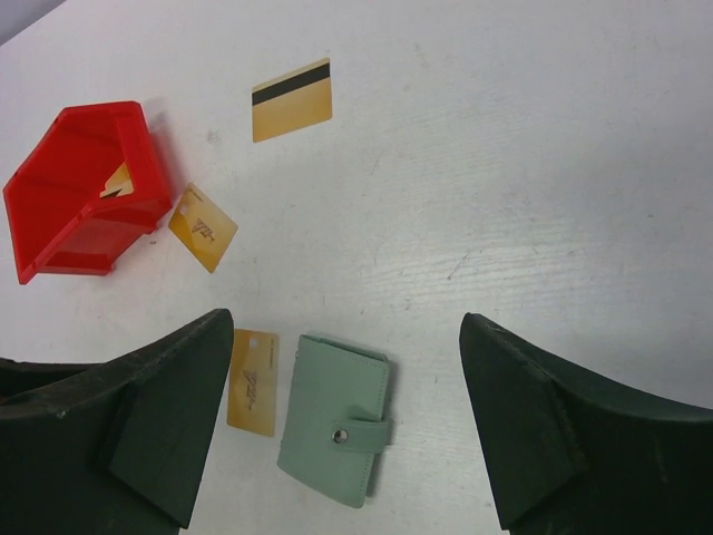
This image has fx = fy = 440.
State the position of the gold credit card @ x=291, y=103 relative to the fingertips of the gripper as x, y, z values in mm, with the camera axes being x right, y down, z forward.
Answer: (-51, -158, 225)
